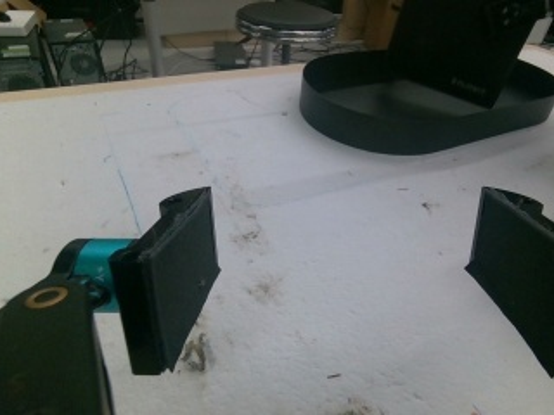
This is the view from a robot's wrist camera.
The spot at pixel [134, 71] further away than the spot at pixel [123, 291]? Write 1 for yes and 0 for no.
1
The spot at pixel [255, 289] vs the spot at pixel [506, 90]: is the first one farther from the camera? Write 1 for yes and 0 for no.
0
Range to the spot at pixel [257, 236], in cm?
21.6
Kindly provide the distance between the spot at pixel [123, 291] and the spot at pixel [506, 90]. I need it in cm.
48.0
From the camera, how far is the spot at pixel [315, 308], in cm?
17.9
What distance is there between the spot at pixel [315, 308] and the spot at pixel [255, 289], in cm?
3.1
